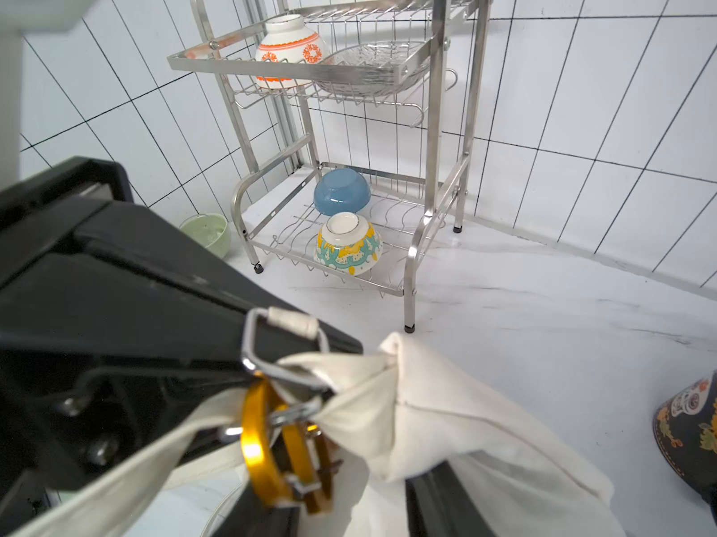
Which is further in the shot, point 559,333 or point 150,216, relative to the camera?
point 559,333

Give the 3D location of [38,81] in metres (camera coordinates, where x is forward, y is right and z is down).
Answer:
(0.434, -0.474, -0.259)

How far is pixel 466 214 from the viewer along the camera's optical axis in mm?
620

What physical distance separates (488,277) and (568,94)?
0.868 ft

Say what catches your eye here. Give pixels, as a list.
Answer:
- silver buckle (249, 342)
- gold ring (253, 446)

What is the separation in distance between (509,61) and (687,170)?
0.26m

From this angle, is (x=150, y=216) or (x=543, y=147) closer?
(x=150, y=216)

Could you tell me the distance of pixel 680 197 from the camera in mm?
414

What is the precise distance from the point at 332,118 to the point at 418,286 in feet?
1.41

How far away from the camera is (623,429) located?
0.34 m

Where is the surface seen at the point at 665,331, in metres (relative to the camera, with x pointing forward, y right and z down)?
(0.405, 0.406, 0.078)

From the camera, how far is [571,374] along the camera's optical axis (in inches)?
15.23

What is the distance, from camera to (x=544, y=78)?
429mm

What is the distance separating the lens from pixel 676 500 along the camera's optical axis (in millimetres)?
300

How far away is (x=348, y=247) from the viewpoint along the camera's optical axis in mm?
453

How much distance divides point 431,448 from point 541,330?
0.43 meters

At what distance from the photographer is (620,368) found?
1.261ft

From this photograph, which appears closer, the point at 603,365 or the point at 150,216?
the point at 150,216
